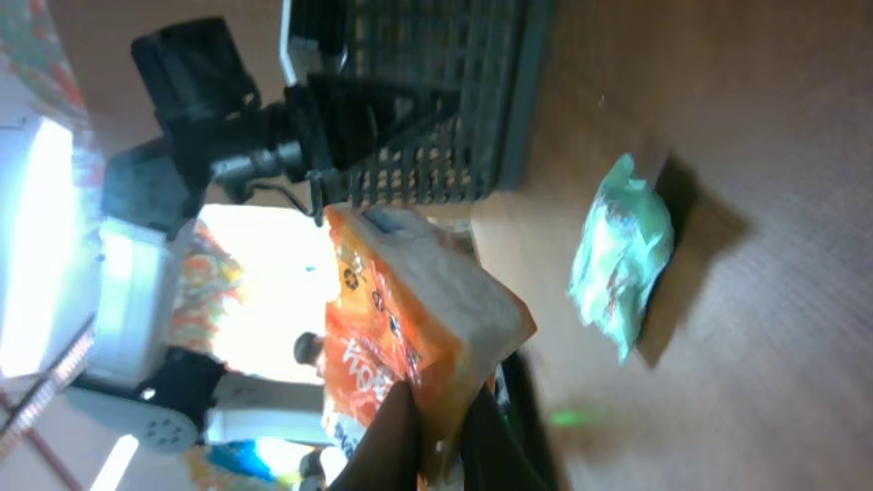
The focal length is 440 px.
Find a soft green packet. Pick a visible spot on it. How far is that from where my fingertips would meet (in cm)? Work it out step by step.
Where the fingertips would meet: at (431, 406), depth ≈ 9.5 cm
Soft green packet: at (625, 250), depth ≈ 27.5 cm
Forward = object depth − fingertip depth = 27.5 − 9.5 = 18.0 cm
Right of the fingertips ≈ 12.0 cm
Down from the fingertips ≈ -3.1 cm
Straight-line distance = √(forward² + right² + down²) = √(18.0² + 12.0² + (-3.1)²) = 21.9 cm
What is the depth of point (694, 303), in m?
0.258
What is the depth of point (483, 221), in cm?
84.6
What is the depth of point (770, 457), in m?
0.205
